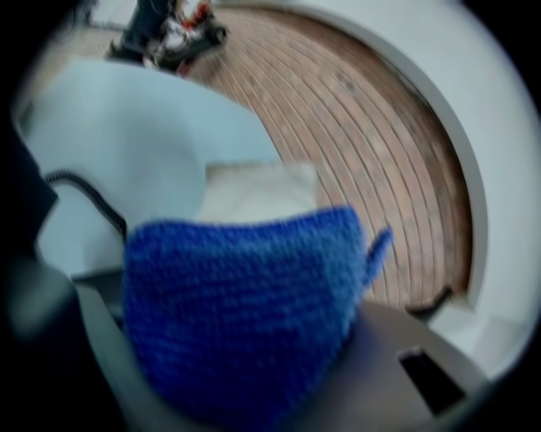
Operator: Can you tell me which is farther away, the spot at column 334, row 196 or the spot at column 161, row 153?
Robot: spot at column 334, row 196
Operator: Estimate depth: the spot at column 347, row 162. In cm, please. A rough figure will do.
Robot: 43
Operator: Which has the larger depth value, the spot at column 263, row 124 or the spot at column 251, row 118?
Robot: spot at column 263, row 124
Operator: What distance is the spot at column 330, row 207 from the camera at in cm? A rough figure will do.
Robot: 49
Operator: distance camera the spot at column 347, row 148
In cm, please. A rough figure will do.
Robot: 42
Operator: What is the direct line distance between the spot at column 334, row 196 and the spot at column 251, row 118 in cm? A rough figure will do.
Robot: 51
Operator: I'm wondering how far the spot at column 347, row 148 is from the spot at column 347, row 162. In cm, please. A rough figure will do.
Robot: 6
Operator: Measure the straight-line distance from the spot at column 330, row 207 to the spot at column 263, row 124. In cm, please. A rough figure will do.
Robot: 53
